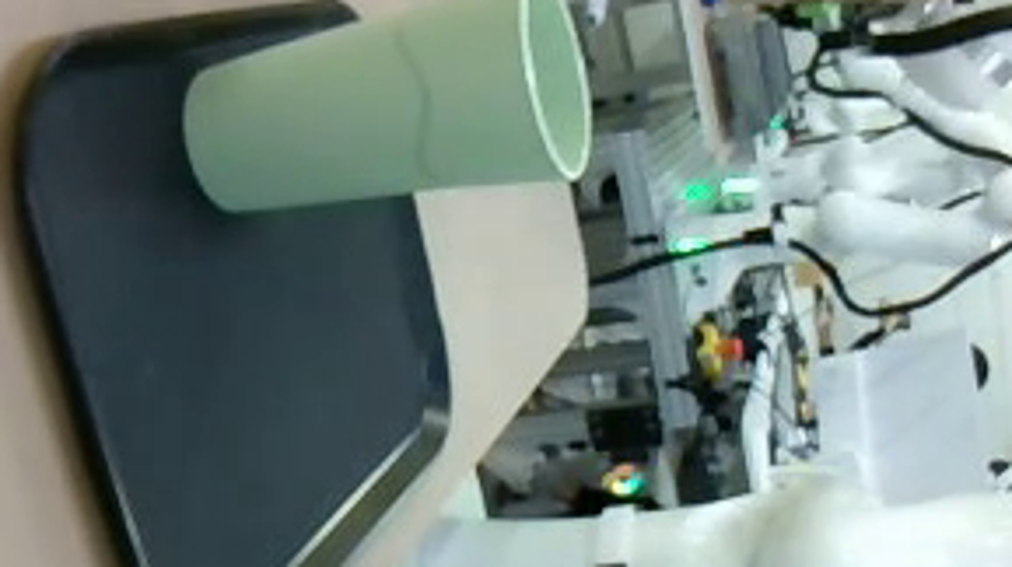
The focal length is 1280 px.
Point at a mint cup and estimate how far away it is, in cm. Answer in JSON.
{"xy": [460, 89], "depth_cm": 47.5}
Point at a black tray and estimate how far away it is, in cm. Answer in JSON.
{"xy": [250, 358], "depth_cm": 56.3}
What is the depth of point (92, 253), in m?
0.457
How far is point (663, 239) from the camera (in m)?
2.364
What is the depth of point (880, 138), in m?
2.655
